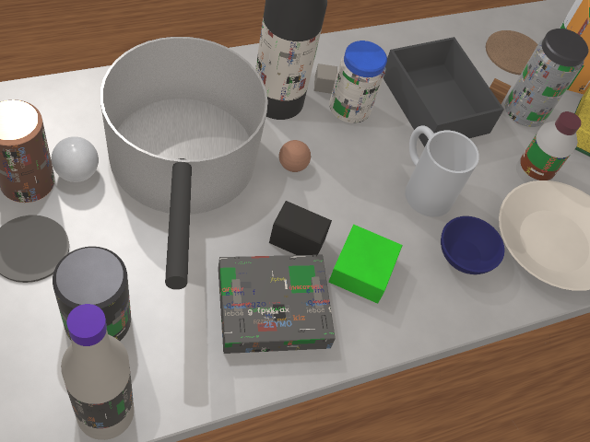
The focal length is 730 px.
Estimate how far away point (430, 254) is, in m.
0.954
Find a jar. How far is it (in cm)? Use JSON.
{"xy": [546, 76], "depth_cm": 101.5}
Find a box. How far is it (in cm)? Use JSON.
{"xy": [365, 263], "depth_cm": 89.0}
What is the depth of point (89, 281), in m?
0.743
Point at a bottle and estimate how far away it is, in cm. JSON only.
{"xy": [97, 375], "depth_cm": 63.9}
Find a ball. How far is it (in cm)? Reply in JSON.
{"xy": [75, 159], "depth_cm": 89.1}
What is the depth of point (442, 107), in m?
1.096
